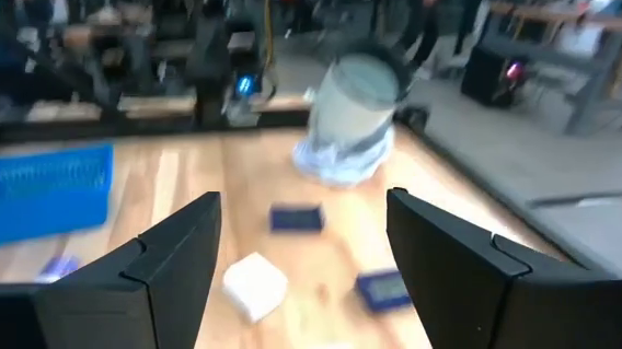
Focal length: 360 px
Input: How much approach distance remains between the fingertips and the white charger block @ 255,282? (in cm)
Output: 16.1 centimetres.
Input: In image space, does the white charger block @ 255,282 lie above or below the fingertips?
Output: Below.
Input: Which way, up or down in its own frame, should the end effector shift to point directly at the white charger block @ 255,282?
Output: Down.
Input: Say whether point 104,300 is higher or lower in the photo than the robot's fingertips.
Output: Lower.
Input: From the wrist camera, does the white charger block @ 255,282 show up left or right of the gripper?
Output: Left.
